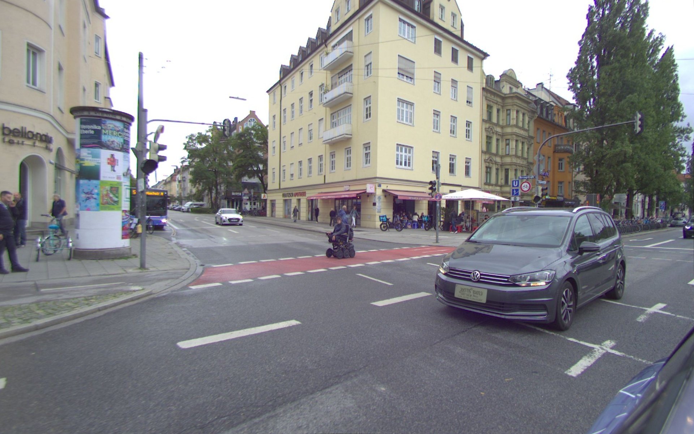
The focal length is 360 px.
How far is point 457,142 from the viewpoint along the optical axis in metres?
35.4

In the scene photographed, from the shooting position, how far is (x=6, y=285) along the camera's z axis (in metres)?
6.41

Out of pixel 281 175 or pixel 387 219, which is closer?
pixel 387 219

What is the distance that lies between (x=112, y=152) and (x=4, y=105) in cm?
795

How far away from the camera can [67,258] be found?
9.73 m

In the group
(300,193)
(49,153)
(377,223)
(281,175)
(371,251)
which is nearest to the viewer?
(371,251)

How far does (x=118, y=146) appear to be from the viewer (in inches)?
405

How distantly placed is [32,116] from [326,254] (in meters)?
13.6

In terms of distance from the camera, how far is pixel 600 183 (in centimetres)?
4069

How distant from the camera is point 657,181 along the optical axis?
45503 millimetres

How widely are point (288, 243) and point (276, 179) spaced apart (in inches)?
1329

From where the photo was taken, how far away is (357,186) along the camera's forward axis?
1205 inches

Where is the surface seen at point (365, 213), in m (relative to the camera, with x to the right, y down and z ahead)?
(1.57, -0.32, 29.48)

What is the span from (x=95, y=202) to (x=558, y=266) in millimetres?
11179

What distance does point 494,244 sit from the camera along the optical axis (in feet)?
18.0

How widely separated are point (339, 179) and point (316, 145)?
6415mm

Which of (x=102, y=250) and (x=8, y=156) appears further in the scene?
(x=8, y=156)

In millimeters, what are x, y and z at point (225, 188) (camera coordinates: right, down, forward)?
(-23733, -5447, 69586)

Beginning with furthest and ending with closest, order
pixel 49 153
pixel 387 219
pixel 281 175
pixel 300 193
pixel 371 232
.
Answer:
pixel 281 175
pixel 300 193
pixel 387 219
pixel 371 232
pixel 49 153

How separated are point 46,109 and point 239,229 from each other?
39.6ft

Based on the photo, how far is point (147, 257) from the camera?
10.5m

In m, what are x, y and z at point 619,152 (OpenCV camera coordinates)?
(29.45, -6.68, 39.11)

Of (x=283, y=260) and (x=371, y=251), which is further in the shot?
(x=371, y=251)
